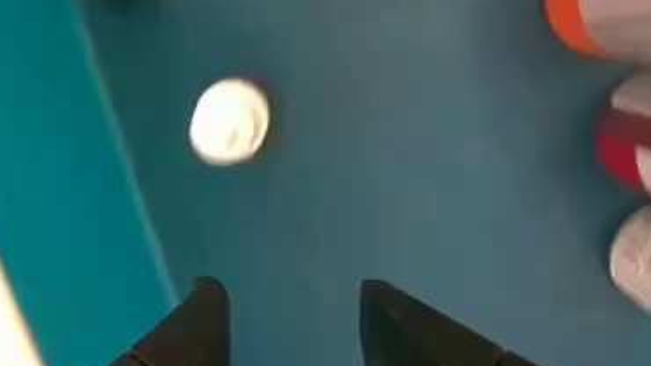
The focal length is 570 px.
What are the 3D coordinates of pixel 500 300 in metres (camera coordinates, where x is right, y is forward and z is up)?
(0.054, 0.187, -0.037)

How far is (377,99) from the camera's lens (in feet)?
0.558

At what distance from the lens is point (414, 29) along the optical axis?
6.50 inches

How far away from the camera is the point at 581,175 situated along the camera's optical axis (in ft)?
0.579

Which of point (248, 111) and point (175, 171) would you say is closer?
point (248, 111)

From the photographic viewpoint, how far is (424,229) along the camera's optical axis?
181 millimetres

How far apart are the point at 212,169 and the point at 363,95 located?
0.165 feet

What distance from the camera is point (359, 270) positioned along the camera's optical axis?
18.4cm

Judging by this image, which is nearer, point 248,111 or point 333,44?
point 248,111

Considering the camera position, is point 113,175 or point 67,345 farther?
point 113,175

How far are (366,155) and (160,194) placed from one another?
0.065 metres

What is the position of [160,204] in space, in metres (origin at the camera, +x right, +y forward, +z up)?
(-0.052, 0.177, -0.007)

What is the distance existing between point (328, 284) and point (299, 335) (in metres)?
0.021

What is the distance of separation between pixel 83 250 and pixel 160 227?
0.043 meters

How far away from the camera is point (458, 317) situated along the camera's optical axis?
18.8cm

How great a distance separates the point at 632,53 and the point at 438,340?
9.2 centimetres

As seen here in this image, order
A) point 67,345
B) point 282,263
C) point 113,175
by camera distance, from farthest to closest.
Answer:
point 282,263 → point 113,175 → point 67,345

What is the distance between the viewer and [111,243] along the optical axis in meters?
0.152

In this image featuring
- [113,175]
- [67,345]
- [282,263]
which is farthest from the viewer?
[282,263]

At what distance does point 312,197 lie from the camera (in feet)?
0.582

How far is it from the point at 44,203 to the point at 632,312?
0.570 ft

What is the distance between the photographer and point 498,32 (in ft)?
0.544

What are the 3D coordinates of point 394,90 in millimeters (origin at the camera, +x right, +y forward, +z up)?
(19, 169, 26)
